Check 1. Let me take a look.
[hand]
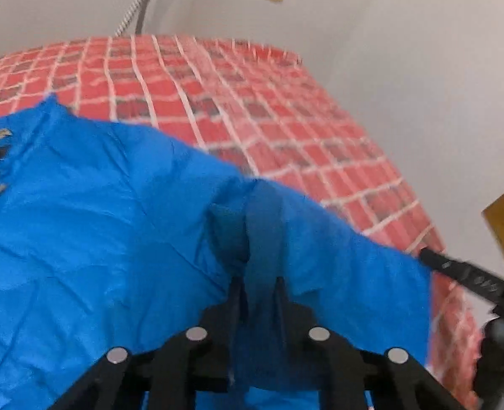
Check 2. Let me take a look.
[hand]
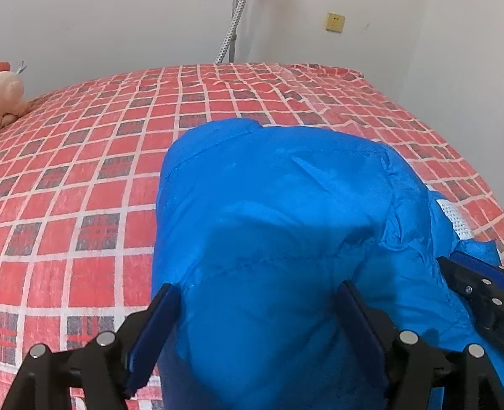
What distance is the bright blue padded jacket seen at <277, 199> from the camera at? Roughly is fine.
5 inches
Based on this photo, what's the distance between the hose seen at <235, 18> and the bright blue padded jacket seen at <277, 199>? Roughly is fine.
35 inches
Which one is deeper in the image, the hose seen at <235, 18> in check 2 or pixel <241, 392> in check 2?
The hose seen at <235, 18> in check 2
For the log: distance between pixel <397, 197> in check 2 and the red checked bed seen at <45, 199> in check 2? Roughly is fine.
13 inches
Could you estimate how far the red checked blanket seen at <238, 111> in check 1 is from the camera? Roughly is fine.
13 inches
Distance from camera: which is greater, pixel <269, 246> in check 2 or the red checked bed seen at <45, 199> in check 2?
The red checked bed seen at <45, 199> in check 2
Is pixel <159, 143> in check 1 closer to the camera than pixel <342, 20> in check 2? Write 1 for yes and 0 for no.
1
